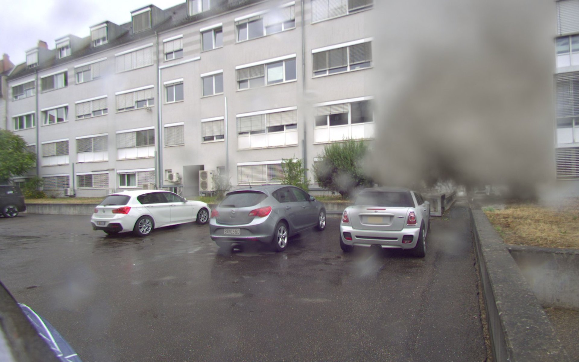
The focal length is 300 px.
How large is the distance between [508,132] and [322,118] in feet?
34.1

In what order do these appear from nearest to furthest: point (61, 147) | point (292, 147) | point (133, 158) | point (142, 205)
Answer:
1. point (142, 205)
2. point (292, 147)
3. point (133, 158)
4. point (61, 147)

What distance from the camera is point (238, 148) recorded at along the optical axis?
1958 cm

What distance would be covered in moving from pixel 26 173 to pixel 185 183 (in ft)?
66.2

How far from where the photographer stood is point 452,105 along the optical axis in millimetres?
14384

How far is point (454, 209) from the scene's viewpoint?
941cm

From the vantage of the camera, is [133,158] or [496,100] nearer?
[496,100]

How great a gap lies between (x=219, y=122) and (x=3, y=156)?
2010 cm

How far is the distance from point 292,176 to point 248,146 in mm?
4776

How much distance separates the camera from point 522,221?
18.1 feet

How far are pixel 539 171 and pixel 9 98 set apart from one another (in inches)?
1736

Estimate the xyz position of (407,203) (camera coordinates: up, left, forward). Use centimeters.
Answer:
(-43, -234, 575)

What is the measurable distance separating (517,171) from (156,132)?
2204cm

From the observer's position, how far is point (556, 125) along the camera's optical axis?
12822 mm

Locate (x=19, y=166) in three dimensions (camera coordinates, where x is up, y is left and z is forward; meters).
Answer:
(1.13, 22.04, 25.01)

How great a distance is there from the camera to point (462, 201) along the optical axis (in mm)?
9588

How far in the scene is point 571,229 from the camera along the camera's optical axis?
181 inches

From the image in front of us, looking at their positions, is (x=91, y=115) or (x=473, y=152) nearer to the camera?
(x=473, y=152)

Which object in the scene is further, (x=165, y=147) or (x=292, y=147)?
(x=165, y=147)

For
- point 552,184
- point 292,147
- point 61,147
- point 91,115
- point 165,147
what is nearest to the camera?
point 552,184

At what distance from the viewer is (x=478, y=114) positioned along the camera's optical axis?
1392 centimetres

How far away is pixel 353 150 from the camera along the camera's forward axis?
11771 mm

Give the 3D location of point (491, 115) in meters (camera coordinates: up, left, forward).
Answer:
(2.87, -9.42, 13.72)
